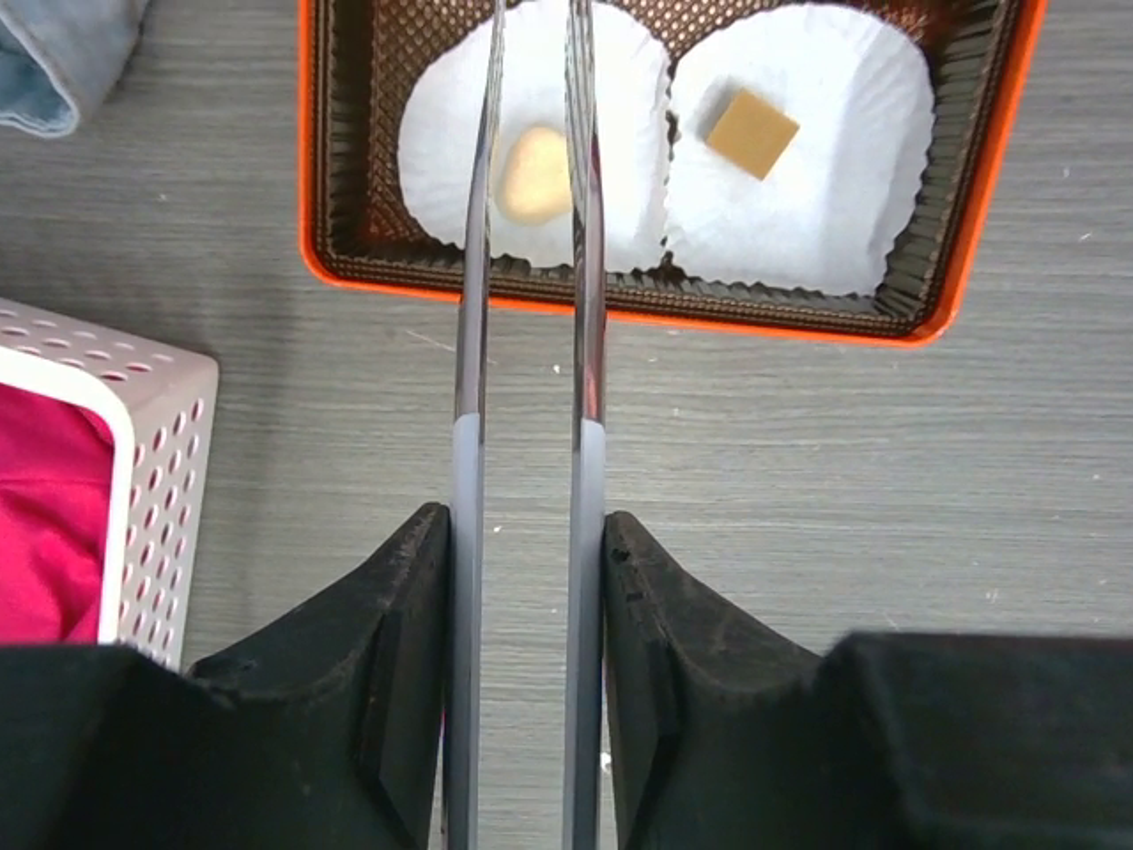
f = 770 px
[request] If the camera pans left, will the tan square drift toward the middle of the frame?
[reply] no
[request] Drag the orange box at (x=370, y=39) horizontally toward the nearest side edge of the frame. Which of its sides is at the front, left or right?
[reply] left
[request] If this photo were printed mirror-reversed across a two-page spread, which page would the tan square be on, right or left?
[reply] left
